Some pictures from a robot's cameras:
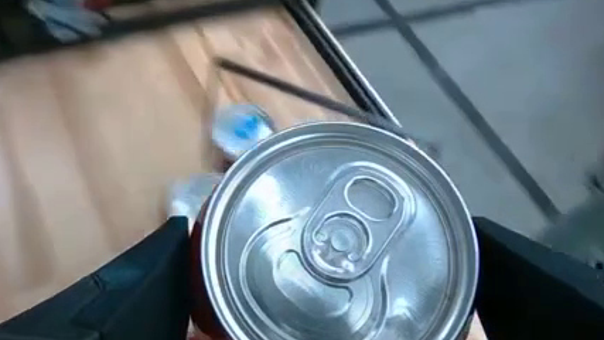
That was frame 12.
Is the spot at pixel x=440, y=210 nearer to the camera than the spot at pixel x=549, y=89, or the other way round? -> spot at pixel x=440, y=210
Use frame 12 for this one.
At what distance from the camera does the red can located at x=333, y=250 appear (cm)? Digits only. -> 9
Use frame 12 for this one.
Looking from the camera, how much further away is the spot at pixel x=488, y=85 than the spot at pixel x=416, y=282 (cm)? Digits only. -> 197
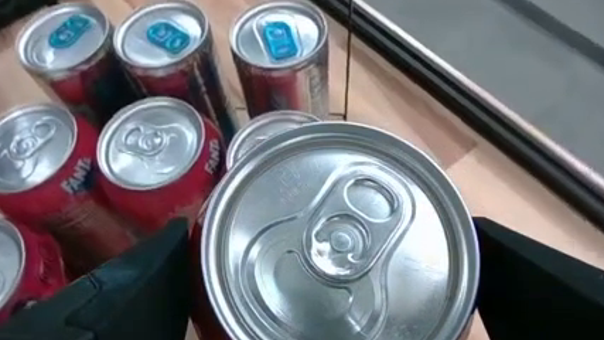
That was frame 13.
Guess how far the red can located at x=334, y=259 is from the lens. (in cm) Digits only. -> 9
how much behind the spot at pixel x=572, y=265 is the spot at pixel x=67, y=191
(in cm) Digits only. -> 15
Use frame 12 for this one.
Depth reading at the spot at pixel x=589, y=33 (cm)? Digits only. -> 248
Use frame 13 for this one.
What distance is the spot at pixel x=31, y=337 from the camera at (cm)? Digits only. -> 6
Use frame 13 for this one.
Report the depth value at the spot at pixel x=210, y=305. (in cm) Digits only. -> 8
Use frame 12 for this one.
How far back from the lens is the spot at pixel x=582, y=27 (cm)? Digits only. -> 249
